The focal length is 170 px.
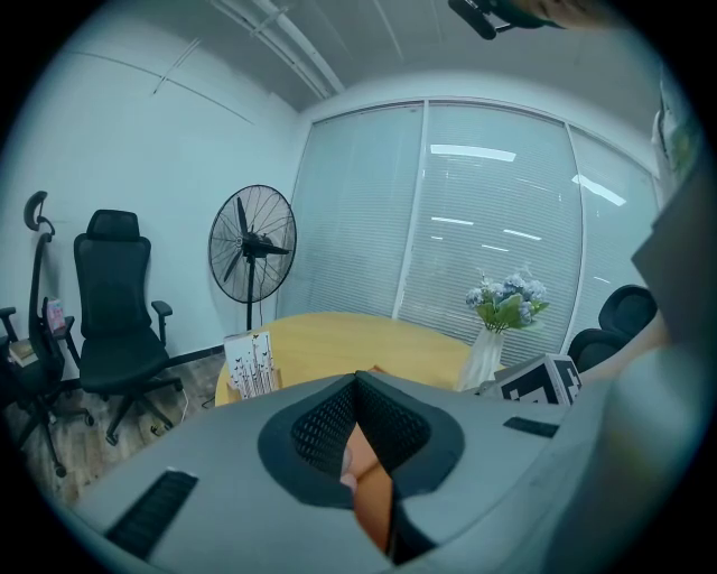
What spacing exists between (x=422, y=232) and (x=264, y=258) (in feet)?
3.549

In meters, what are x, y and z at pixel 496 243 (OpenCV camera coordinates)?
(0.782, -0.243, 0.785)

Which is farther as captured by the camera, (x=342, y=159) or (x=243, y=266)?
(x=342, y=159)

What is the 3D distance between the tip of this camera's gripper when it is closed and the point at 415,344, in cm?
66.1

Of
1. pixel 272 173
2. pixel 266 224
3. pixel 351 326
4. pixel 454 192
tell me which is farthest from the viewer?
pixel 272 173

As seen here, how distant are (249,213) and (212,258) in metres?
0.474

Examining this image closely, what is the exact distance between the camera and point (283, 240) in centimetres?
100.0

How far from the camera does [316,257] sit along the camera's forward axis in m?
1.319

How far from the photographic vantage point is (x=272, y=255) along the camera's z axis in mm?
1090

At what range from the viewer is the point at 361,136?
1104 mm

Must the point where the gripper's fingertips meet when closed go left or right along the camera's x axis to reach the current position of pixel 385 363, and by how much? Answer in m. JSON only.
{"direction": "right", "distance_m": 0.079}

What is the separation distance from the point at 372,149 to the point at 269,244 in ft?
3.371

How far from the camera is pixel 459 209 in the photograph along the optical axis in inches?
33.93

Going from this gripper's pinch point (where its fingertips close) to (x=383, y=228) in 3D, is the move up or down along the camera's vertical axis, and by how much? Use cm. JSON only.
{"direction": "up", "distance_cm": 43.9}

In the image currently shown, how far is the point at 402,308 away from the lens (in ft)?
3.407

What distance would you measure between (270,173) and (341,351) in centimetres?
163.4

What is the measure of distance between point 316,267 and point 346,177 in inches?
29.43

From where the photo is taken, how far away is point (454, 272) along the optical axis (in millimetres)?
899

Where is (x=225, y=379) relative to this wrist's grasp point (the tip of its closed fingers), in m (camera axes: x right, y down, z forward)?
(-0.303, 0.153, 0.181)

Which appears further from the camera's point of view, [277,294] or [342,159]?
[277,294]

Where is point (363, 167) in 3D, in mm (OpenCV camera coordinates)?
(38, -892, 1112)

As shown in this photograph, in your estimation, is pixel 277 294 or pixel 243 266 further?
pixel 277 294

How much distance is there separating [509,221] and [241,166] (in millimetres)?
2005

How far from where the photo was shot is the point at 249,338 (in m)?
0.261

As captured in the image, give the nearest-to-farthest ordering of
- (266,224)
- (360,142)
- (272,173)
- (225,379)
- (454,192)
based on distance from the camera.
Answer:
1. (225,379)
2. (454,192)
3. (266,224)
4. (360,142)
5. (272,173)

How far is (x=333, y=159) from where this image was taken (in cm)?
122.4

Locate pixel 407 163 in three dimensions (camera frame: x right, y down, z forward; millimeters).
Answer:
(329, -837, 971)
